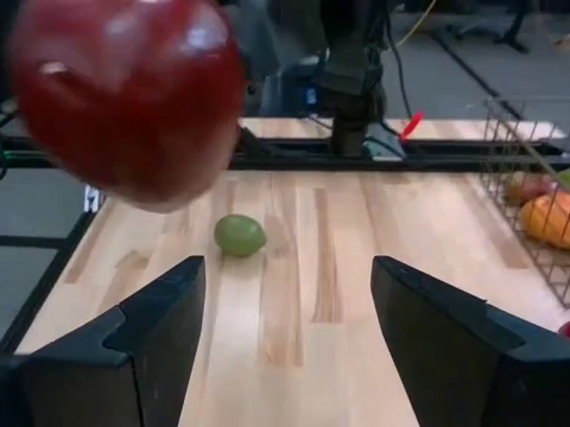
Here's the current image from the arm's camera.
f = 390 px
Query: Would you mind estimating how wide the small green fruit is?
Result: 0.059 metres
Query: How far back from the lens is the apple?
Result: 0.107 metres
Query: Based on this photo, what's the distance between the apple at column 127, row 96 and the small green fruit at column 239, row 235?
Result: 0.336 metres
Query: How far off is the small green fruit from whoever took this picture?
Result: 0.438 metres
